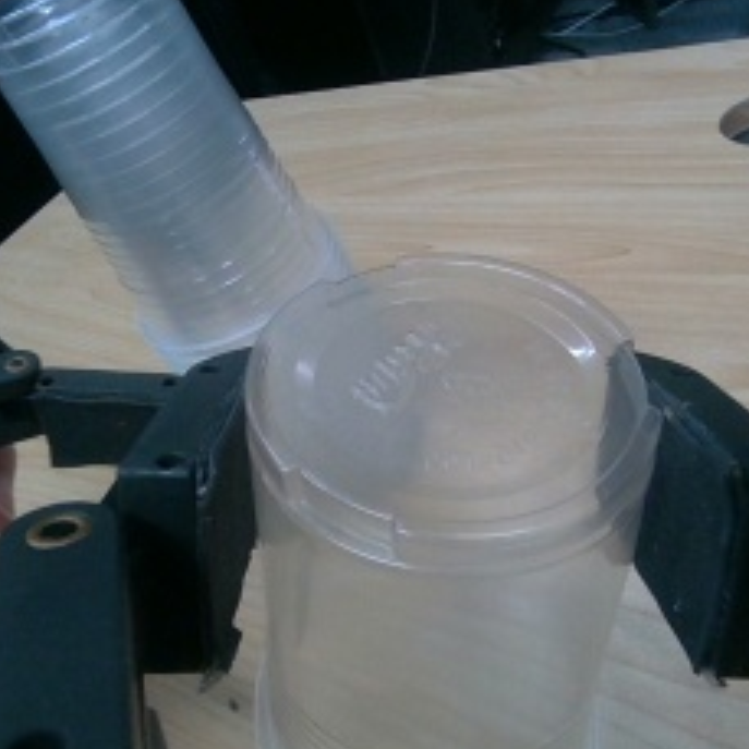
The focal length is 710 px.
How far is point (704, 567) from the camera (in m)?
0.077
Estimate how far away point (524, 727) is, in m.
0.091
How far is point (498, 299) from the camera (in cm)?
10.3
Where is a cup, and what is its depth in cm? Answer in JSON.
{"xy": [456, 423], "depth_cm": 8.7}
